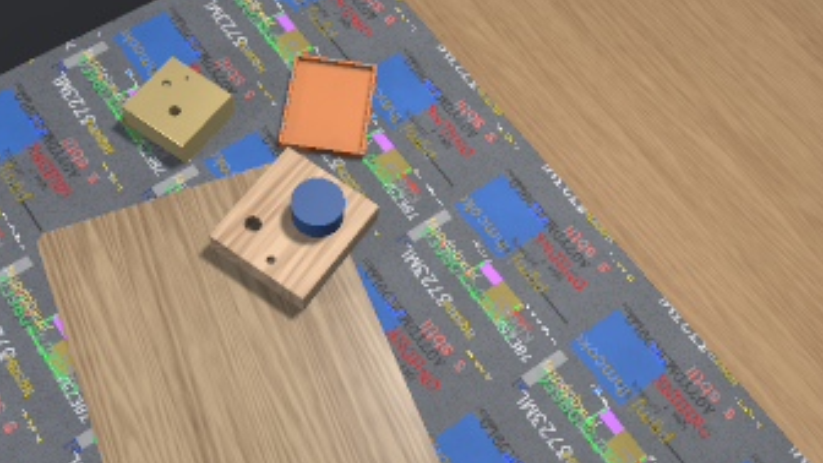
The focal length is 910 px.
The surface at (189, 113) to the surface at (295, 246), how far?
approx. 7.1 inches
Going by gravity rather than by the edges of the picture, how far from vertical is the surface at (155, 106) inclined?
approx. 89°
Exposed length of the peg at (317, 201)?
approx. 1.0 inches
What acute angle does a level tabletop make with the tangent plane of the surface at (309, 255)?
approx. 0°
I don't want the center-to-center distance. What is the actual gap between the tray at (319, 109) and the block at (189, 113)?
approx. 2.1 inches
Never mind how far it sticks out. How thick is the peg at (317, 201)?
approx. 2.0 inches
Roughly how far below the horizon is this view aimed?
approx. 62°
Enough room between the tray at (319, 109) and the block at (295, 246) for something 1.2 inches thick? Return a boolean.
false
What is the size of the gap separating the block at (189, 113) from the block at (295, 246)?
approx. 3.2 inches
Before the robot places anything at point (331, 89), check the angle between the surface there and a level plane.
approx. 0°
